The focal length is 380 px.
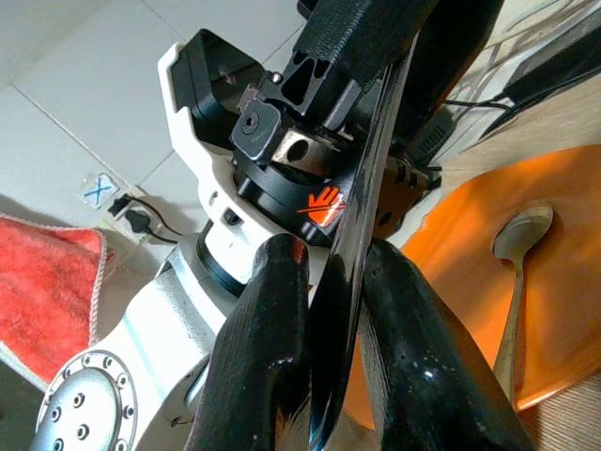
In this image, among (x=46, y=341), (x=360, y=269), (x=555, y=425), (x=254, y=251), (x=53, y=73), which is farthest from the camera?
(x=53, y=73)

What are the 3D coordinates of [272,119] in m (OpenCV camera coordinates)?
(-0.007, -0.024, 0.091)

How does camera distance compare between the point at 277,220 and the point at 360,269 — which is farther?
the point at 277,220

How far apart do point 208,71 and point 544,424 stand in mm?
197

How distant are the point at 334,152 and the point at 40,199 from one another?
0.78 metres

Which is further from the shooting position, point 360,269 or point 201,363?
point 201,363

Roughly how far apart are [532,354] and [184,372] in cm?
15.7

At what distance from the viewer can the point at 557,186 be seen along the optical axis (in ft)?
0.82

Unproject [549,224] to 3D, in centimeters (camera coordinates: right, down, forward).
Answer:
(15.5, 0.3, 23.1)

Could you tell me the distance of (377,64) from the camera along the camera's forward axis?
99 millimetres

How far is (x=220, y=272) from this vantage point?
0.14 m

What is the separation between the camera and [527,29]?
0.42m

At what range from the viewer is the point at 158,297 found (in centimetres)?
15.1

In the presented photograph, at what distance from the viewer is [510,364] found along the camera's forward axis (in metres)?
0.18

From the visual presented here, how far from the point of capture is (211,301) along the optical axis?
0.451ft

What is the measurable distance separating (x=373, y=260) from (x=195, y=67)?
0.384 ft

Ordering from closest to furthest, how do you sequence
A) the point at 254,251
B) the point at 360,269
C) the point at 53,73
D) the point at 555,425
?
the point at 360,269
the point at 254,251
the point at 555,425
the point at 53,73

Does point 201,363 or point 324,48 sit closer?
point 324,48

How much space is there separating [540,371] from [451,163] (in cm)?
30.9

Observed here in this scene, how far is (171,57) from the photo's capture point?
160 mm

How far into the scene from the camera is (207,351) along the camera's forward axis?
0.13 meters

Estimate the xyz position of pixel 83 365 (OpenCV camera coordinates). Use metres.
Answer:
(-0.095, 0.064, 0.159)

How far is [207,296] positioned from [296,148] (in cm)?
7.1
